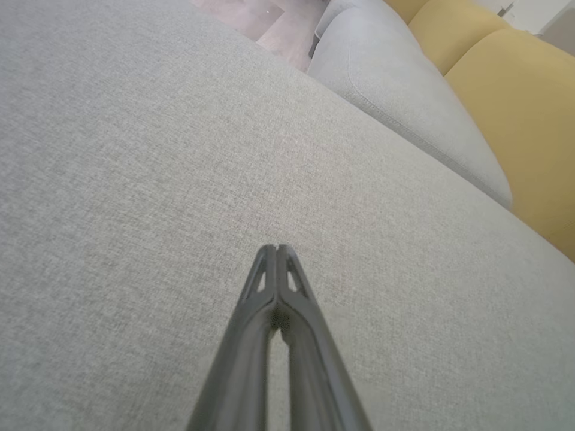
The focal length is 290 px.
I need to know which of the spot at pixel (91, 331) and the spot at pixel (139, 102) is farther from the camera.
The spot at pixel (139, 102)
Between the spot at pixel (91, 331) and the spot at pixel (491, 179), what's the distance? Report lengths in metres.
Approx. 0.859 meters
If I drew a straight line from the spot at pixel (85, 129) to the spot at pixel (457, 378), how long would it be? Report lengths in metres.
Approx. 0.284 meters
